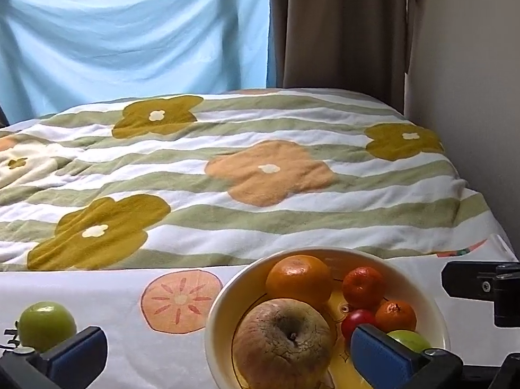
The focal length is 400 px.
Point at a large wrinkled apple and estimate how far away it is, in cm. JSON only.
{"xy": [282, 352], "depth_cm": 25.5}
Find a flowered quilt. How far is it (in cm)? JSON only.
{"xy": [182, 180], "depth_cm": 89.0}
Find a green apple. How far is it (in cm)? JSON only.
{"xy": [47, 325], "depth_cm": 31.0}
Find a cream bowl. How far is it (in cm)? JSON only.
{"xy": [219, 324], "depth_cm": 32.3}
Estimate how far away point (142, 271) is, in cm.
42.1
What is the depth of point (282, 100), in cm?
118.0
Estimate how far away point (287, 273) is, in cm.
33.8
